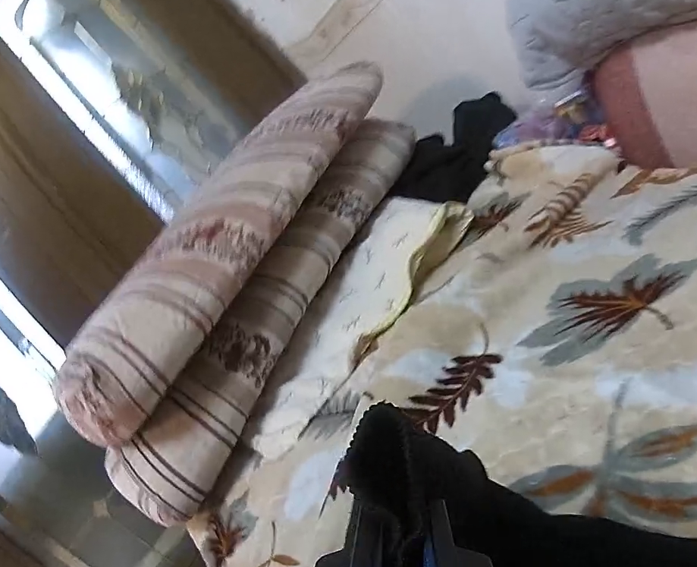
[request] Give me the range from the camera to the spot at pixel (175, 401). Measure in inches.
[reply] 20.7in
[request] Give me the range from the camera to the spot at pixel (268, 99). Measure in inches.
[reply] 51.1in
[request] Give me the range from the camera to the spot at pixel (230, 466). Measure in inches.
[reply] 21.9in
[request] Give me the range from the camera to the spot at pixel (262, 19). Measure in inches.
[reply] 51.1in
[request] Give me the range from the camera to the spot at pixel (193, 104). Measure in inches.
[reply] 47.9in
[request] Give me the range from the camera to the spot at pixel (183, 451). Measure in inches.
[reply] 19.7in
